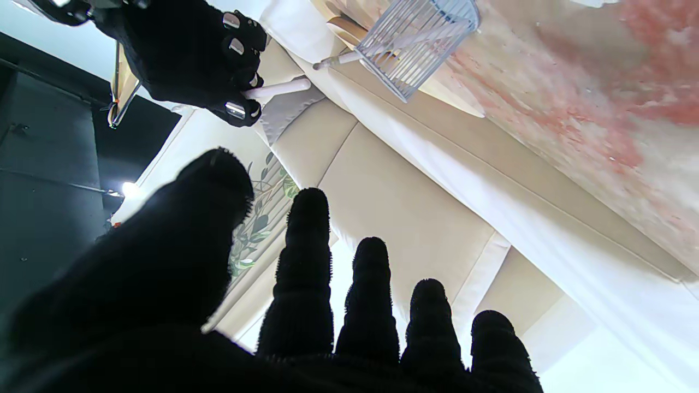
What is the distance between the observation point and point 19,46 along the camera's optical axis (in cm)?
371.8

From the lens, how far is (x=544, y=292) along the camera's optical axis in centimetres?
43.9

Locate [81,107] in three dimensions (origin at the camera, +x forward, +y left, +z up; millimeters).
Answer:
(4205, 3899, 1336)

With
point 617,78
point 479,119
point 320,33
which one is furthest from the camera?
point 320,33

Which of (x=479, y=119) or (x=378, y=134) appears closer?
(x=479, y=119)

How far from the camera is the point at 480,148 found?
545 mm

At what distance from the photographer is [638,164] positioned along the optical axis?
27.2 centimetres

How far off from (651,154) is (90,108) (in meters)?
6.004

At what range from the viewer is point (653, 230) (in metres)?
0.363

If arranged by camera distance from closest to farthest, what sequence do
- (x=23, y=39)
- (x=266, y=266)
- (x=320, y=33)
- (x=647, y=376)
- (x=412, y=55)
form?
(x=412, y=55) → (x=647, y=376) → (x=266, y=266) → (x=320, y=33) → (x=23, y=39)

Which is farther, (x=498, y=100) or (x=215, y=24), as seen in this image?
(x=498, y=100)

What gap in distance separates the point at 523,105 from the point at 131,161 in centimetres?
519.8

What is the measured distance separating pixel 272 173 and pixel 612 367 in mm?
786

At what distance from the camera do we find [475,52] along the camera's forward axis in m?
0.357

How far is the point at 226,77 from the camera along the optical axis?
11.08 inches

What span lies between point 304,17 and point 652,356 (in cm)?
106.1

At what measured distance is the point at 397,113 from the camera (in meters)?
0.655

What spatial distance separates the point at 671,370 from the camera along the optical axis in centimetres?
35.6

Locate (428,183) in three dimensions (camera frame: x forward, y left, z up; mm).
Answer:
(586, -147, 36)

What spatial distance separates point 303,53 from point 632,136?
79.1 centimetres

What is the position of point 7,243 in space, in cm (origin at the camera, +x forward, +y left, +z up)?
(232.5, 276.2, -33.4)

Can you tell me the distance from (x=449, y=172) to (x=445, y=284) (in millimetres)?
203

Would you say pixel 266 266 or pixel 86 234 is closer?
pixel 266 266
